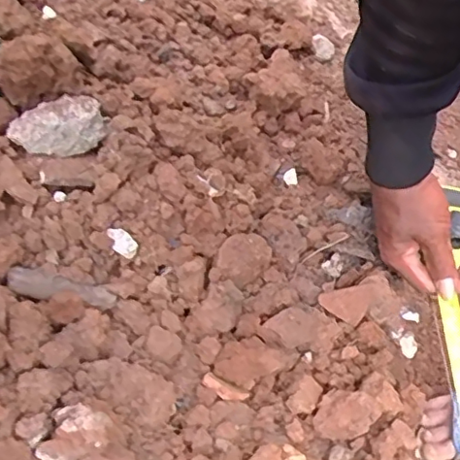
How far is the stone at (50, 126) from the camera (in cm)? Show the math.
Edges: (6, 135), (100, 105)
Real size ≈ 7.0 cm
Apparent size = sqrt((100 - 6)^2 + (135 - 105)^2) = 99 px
Focal length ≈ 580 px
Distance from the camera = focal length * real size / apparent size = 580 * 7.0 / 99 = 41.0 cm
